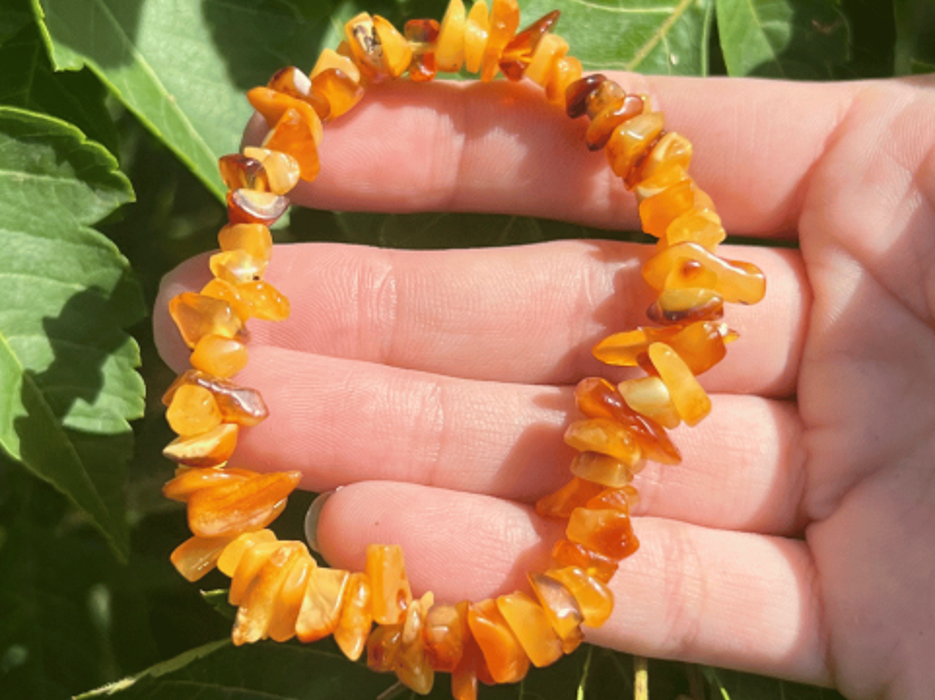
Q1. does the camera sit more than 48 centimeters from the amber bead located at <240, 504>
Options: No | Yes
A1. No

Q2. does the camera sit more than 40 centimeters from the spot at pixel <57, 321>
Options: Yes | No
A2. No

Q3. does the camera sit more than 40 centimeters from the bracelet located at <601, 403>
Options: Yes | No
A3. No

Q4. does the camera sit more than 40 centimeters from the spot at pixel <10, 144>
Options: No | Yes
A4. No

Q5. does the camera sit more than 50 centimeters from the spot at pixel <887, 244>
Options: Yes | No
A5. No

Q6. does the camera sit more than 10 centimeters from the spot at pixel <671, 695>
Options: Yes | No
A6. Yes

